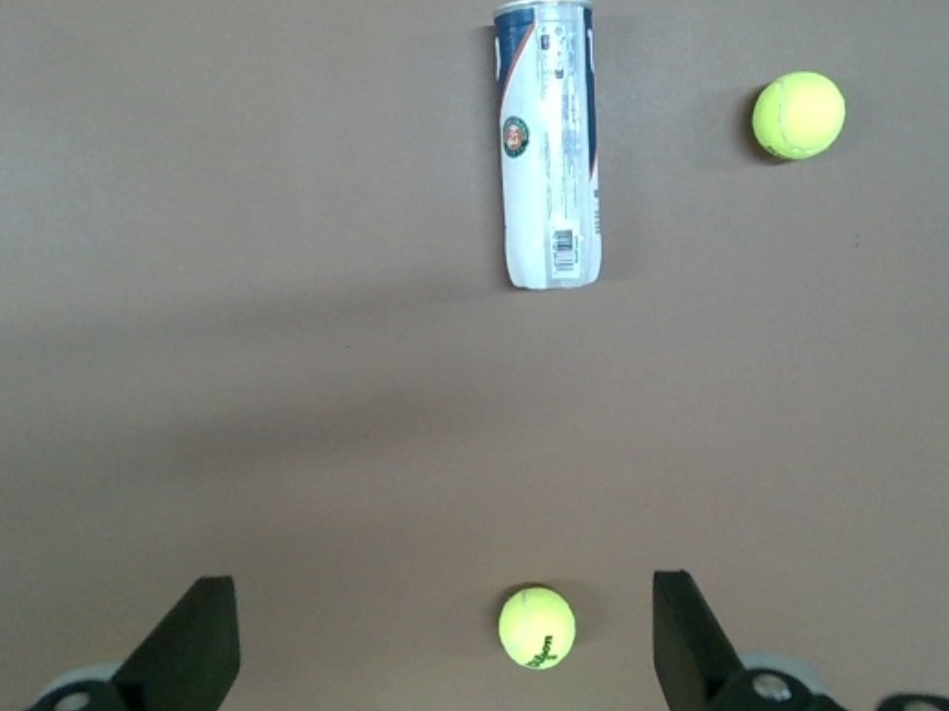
[INFO] end-effector offset to the can located at (543, 31): 5.0 cm right; 22.8 cm up; 36.5 cm forward.
